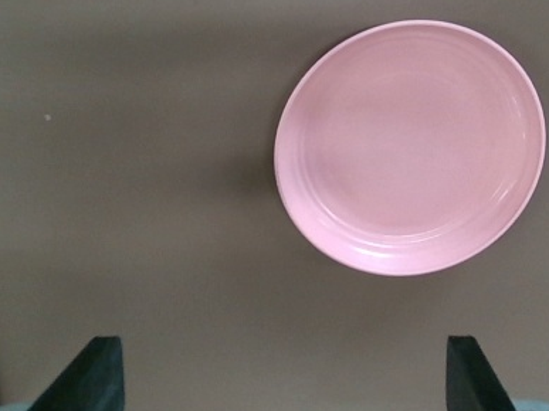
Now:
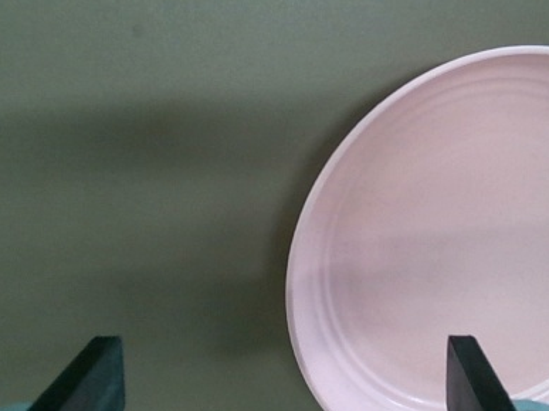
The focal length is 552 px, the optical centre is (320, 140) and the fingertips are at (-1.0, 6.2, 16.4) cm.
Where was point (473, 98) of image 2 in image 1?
[392, 48]
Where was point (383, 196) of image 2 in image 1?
[337, 104]
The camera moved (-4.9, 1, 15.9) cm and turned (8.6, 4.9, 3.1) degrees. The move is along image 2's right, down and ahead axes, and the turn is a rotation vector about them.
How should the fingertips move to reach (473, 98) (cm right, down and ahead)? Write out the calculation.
In image 1: (392, 48)
Lens distortion: small
With the camera's turn undone = (392, 48) rotated by (-8.6, -4.9, -3.1) degrees = (341, 130)
Disparity in x = 341 - 473 = -132 px
Pixels from centre = 341 - 320 = 21 px
Depth = (focal length * move right - pixels from centre * move ahead) / disparity = (552 * (-4.9) - 21 * 15.9) / (-132) = (-2704.8 - 333.9) / (-132) = -3038.7 / (-132) = 23.0 cm
Right of the camera = (x - centre x) * depth / focal length = (473 - 320) * 23.0 / 552 = 6.4 cm
Down from the camera = (y - centre y) * depth / focal length = (98 - 140) * 23.0 / 552 = -1.8 cm
Offset = (right, down, depth) - fingertips = (6.4, -1.8, 23.0) - (-1.0, 6.2, 16.4) = (7.4, -8.0, 6.6) cm
If I closed now, would that point be between the fingertips? no
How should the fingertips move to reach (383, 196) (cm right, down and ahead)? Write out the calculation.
In image 1: (337, 104)
Lens distortion: small
With the camera's turn undone = (337, 104) rotated by (-8.6, -4.9, -3.1) degrees = (290, 187)
Disparity in x = 290 - 383 = -93 px
Pixels from centre = 290 - 320 = -30 px
Depth = (focal length * move right - pixels from centre * move ahead) / disparity = (552 * (-4.9) - (-30) * 15.9) / (-93) = (-2704.8 - (-477)) / (-93) = -2227.8 / (-93) = 24.0 cm
Right of the camera = (x - centre x) * depth / focal length = (383 - 320) * 24.0 / 552 = 2.7 cm
Down from the camera = (y - centre y) * depth / focal length = (196 - 140) * 24.0 / 552 = 2.4 cm
Offset = (right, down, depth) - fingertips = (2.7, 2.4, 24.0) - (-1.0, 6.2, 16.4) = (3.7, -3.8, 7.6) cm
If I closed now, would that point be between the fingertips? no
